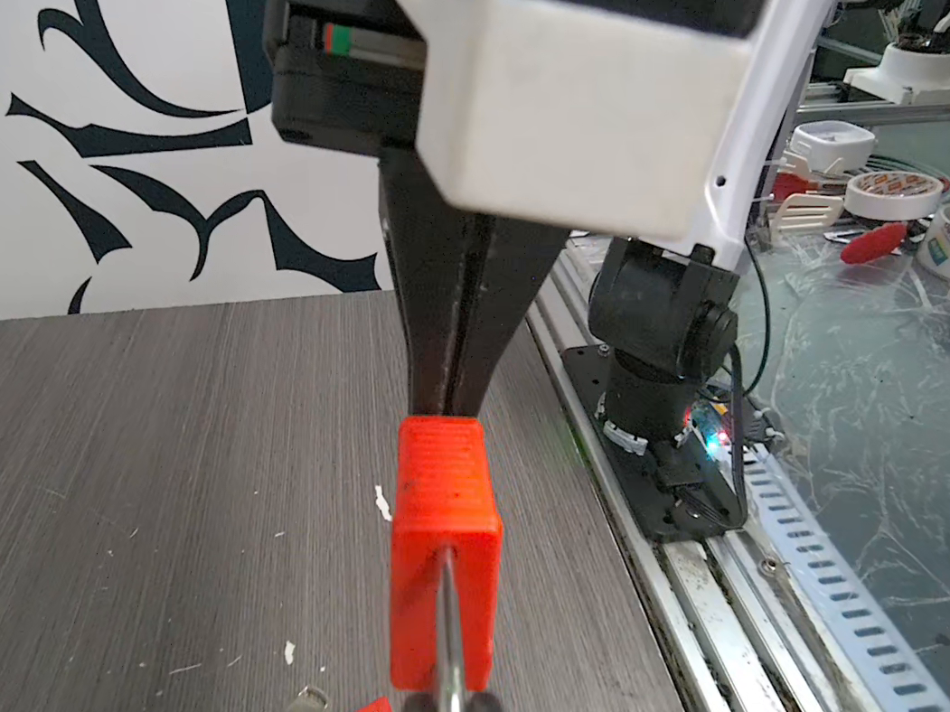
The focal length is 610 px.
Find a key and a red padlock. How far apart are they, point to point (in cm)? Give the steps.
Key: pixel (304, 709), depth ~ 32.1 cm
Red padlock: pixel (444, 544), depth ~ 11.1 cm
Offset across the image ~ 15.4 cm
Depth offset = 32.1 - 11.1 = 21.0 cm
Distance = sqrt(offset across the image**2 + depth offset**2) = sqrt(15.4**2 + 21.0**2) = 26.0 cm
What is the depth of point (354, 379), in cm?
53.4
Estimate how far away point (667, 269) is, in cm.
37.0
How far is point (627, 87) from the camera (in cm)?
6.1
